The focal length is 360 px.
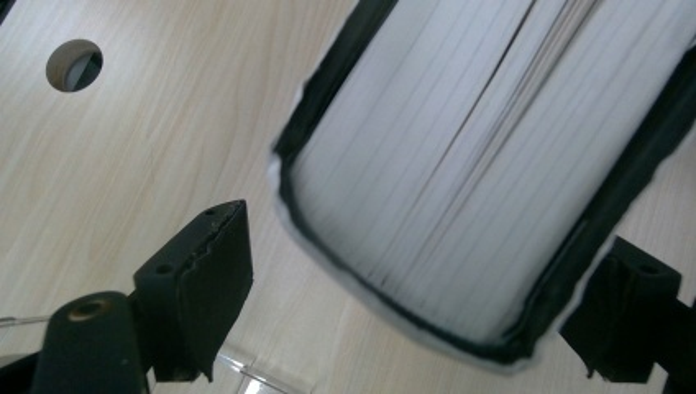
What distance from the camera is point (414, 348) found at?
9.30 inches

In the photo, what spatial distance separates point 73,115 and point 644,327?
1.218 ft

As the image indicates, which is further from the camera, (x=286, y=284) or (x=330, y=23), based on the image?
(x=330, y=23)

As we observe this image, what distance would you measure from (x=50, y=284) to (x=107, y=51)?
7.64 inches

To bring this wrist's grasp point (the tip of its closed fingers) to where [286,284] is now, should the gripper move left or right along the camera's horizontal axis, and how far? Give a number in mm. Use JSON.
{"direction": "left", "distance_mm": 53}

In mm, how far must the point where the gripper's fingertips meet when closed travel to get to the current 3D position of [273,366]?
176

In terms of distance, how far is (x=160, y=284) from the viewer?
6.2 cm

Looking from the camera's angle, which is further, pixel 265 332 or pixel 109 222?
pixel 109 222

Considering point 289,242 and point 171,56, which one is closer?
point 289,242

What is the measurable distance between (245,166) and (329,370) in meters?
0.157

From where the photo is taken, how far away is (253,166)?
27.0 cm

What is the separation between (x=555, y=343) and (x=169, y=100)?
33.5 centimetres

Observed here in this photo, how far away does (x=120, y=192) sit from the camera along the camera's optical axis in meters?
0.273

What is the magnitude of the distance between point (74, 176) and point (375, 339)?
26.2 centimetres

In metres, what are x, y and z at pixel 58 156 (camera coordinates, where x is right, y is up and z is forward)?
(-0.233, 0.033, 0.283)

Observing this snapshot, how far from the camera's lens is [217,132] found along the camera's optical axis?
0.279 metres

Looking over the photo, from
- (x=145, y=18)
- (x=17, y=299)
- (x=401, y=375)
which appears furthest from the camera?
(x=145, y=18)

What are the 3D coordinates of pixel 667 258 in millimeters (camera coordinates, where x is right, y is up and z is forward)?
(215, -41, 238)

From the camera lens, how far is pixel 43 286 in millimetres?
262

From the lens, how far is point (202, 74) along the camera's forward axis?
0.290 m

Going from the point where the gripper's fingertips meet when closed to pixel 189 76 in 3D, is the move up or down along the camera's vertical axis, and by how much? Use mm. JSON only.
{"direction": "up", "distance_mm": 107}

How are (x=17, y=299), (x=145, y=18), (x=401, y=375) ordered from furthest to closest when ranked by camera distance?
(x=145, y=18)
(x=17, y=299)
(x=401, y=375)

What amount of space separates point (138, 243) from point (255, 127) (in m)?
0.123

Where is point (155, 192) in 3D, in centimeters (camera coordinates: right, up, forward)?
(-14.8, 0.3, 27.1)

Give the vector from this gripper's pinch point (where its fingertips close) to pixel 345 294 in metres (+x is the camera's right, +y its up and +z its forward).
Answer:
(-0.011, -0.060, 0.133)

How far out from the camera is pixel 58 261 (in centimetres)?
26.5

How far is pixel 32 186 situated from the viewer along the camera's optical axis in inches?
11.01
